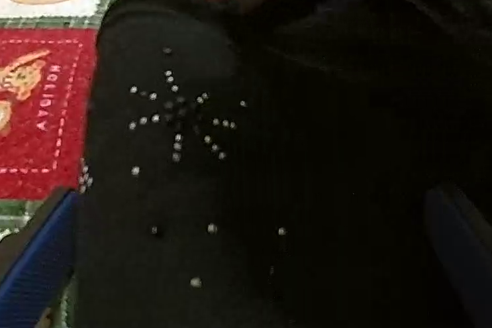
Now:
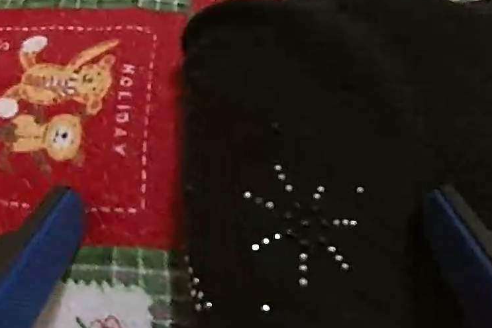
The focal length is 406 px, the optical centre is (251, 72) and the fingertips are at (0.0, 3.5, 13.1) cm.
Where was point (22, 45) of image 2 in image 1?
out of view
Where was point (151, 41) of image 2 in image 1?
[76, 48]
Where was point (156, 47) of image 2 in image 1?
[80, 52]
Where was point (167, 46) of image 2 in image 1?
[89, 51]
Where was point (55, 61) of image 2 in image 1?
out of view
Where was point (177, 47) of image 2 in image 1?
[97, 51]
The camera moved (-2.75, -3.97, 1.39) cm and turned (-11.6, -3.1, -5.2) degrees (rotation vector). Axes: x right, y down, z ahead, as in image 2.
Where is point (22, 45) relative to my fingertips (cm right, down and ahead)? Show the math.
In image 1: out of view, so can't triangulate
Depth ≈ 14.4 cm
Right of the camera ≈ -9.2 cm
Down from the camera ≈ -1.1 cm
Offset = (right, down, depth) − fingertips = (-9.2, -1.1, 14.4) − (0.0, 3.5, 13.1) = (-9.2, -4.6, 1.3) cm
Between the fingers? no
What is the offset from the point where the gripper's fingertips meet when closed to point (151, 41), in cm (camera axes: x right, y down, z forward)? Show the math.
In image 1: (76, 48)
Lens distortion: large, but it mostly cancels out here
Without the rotation = (76, 48) rotated by (11.6, 3.1, 5.2) degrees = (102, -50)
Parallax in y = -50 − 41 = -91 px
Pixels from centre = -50 − 72 = -122 px
Depth = (focal length × move down − pixels from centre × move ahead) / parallax = (406 × (-3.97) − (-122) × 1.39) / (-91) = (-1611.82 − (-169.58)) / (-91) = -1442.24 / (-91) = 15.8 cm
Right of the camera = (x − centre x) × depth / focal length = (151 − 251) × 15.8 / 406 = -3.9 cm
Down from the camera = (y − centre y) × depth / focal length = (41 − 72) × 15.8 / 406 = -1.2 cm
Offset = (right, down, depth) − fingertips = (-3.9, -1.2, 15.8) − (0.0, 3.5, 13.1) = (-3.9, -4.7, 2.7) cm
Between the fingers? no
